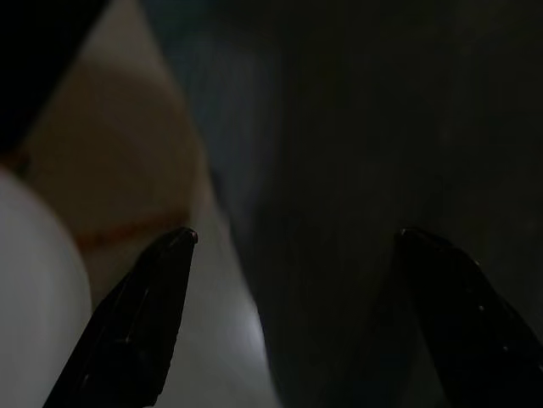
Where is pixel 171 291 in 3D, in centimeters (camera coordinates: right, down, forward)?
(-2.7, 2.3, 9.1)

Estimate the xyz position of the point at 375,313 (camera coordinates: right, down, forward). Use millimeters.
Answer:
(32, 35, 109)

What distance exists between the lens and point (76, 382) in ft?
0.200

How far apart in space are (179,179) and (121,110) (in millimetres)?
251

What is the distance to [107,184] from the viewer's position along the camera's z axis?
0.800 meters

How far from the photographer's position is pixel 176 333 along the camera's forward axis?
0.097 metres

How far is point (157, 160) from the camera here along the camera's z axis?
0.771 m

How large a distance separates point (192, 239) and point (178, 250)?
0.049 feet

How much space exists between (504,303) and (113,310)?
83 mm

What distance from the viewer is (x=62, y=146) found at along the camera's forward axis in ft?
2.740

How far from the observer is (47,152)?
837 millimetres

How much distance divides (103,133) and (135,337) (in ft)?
2.856

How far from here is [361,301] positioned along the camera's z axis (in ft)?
0.368

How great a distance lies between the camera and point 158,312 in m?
0.081

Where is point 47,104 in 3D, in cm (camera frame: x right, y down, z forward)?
(-62.3, -27.1, 94.1)

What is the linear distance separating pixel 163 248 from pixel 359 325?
67 mm

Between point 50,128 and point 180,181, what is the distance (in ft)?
1.315

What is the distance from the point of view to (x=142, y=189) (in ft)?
2.545
